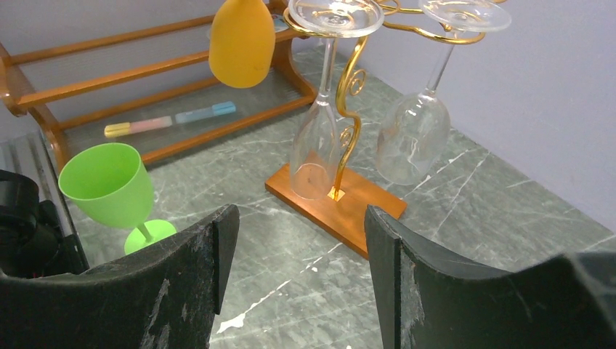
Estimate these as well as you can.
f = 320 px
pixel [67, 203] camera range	51.1 cm
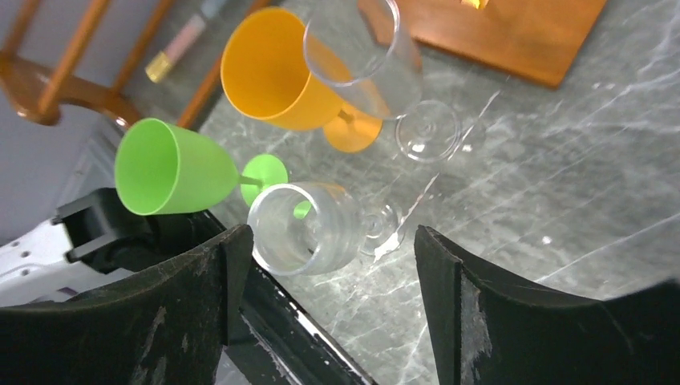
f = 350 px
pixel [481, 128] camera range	34.5 cm
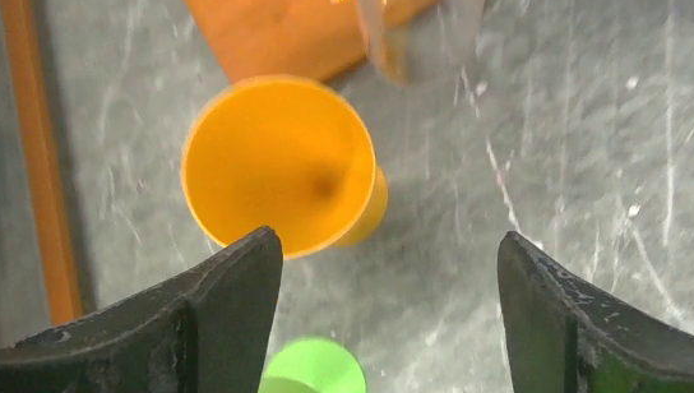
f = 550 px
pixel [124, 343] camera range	7.7 cm
